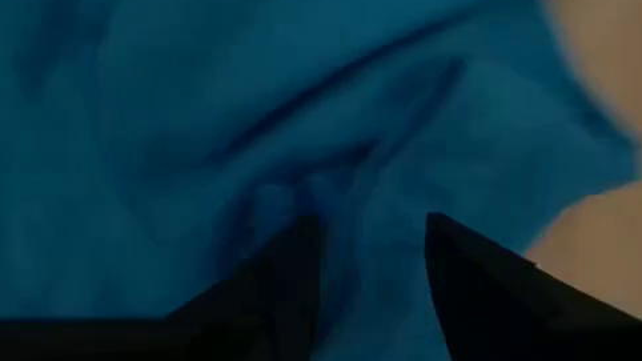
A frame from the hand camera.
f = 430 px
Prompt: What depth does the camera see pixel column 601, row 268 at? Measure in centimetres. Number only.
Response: 15.9

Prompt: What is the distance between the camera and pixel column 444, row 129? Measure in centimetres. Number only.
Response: 13.9

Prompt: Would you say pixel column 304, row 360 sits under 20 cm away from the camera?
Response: Yes.

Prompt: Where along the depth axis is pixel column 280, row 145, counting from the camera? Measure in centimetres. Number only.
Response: 13.3

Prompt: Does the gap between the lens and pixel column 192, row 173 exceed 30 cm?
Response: No.

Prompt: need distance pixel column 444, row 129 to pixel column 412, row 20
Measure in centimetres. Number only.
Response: 3.7

